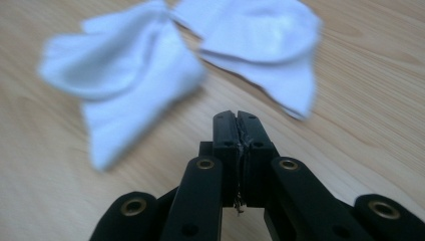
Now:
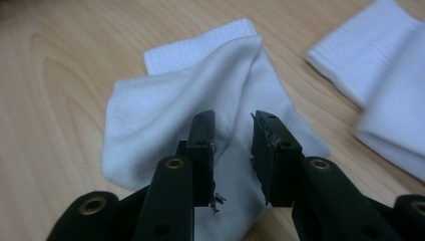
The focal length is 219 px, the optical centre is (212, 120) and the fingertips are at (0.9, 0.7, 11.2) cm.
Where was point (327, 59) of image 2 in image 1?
[183, 15]
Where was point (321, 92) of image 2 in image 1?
[186, 38]
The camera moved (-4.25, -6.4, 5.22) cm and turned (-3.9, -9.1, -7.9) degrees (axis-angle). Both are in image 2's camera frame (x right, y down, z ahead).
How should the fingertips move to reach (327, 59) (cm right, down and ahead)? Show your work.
Same point in image 1: (183, 15)
Lens distortion: small
Corrected for the turn = (183, 15) rotated by (3.9, 9.1, 7.9) degrees = (234, -4)
Disparity in x = 234 - 327 = -93 px
Pixels from centre = 234 - 212 = 22 px
Depth = (focal length * move right - pixels from centre * move ahead) / disparity = (219 * (-4.25) - 22 * 5.22) / (-93) = (-930.75 - 114.84) / (-93) = -1045.59 / (-93) = 11.2 cm
Right of the camera = (x - centre x) * depth / focal length = (327 - 212) * 11.2 / 219 = 5.9 cm
Down from the camera = (y - centre y) * depth / focal length = (59 - 120) * 11.2 / 219 = -3.1 cm
From the fingertips = (right, down, depth) - fingertips = (5.9, -3.1, 11.2) - (0.9, 0.7, 11.2) = (5.0, -3.8, 0.0) cm
If I closed now, would that point be between the fingertips? no
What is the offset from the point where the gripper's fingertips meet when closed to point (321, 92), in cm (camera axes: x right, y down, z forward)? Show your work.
Same point in image 1: (186, 38)
Lens distortion: small
Corrected for the turn = (186, 38) rotated by (3.9, 9.1, 7.9) degrees = (233, 20)
Disparity in x = 233 - 321 = -88 px
Pixels from centre = 233 - 212 = 21 px
Depth = (focal length * move right - pixels from centre * move ahead) / disparity = (219 * (-4.25) - 21 * 5.22) / (-88) = (-930.75 - 109.62) / (-88) = -1040.37 / (-88) = 11.8 cm
Right of the camera = (x - centre x) * depth / focal length = (321 - 212) * 11.8 / 219 = 5.9 cm
Down from the camera = (y - centre y) * depth / focal length = (92 - 120) * 11.8 / 219 = -1.5 cm
From the fingertips = (right, down, depth) - fingertips = (5.9, -1.5, 11.8) - (0.9, 0.7, 11.2) = (5.0, -2.2, 0.6) cm
If I closed now, would that point be between the fingertips? no
